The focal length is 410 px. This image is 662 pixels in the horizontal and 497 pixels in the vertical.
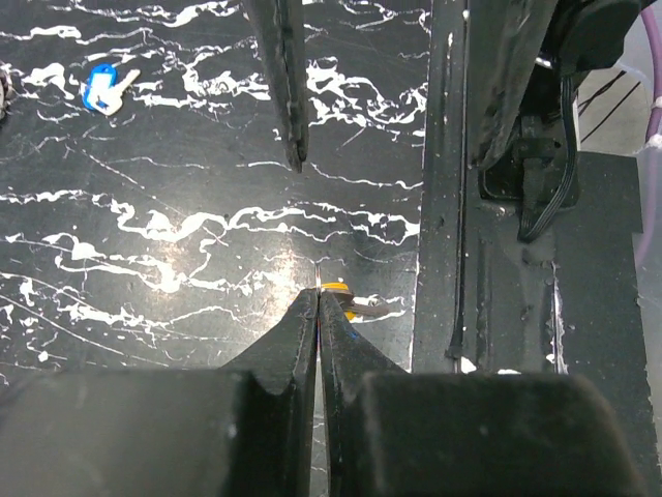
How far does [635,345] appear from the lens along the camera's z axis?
0.265 metres

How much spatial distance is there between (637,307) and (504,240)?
96 mm

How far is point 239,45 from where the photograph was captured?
371 millimetres

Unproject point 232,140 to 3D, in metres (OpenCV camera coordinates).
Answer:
(-0.076, -0.093, 0.337)

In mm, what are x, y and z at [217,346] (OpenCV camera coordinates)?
(-73, 65, 281)

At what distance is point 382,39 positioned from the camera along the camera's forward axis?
0.364m

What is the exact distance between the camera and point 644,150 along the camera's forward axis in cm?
31.2

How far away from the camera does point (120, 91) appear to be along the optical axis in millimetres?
358

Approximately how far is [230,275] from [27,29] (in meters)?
0.338

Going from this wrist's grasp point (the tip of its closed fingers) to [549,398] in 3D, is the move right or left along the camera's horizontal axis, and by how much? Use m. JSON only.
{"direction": "right", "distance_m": 0.020}

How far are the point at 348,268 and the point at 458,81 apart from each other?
197 millimetres

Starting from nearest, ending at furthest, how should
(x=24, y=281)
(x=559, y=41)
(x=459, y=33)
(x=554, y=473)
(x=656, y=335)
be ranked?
(x=554, y=473), (x=559, y=41), (x=656, y=335), (x=24, y=281), (x=459, y=33)

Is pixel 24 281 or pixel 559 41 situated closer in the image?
pixel 559 41

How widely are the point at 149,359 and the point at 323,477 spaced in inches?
9.54

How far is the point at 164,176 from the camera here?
329mm

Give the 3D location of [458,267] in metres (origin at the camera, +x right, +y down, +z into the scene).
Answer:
(0.099, 0.012, 0.296)

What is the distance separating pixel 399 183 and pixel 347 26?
0.555 feet

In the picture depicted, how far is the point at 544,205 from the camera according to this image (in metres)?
0.293

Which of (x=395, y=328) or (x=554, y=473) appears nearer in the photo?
(x=554, y=473)

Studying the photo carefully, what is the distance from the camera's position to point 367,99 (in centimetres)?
34.3

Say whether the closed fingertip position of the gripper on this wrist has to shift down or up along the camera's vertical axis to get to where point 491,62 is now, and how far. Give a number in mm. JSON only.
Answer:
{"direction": "up", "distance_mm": 64}

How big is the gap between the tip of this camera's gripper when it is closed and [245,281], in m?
0.156

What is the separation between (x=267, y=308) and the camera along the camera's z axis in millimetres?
288

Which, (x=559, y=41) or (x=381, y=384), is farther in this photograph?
(x=559, y=41)

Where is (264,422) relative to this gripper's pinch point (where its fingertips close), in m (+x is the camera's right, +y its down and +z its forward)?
(-0.004, -0.002, -0.110)

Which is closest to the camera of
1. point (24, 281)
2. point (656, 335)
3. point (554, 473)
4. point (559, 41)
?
point (554, 473)

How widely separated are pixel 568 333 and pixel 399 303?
0.373 ft
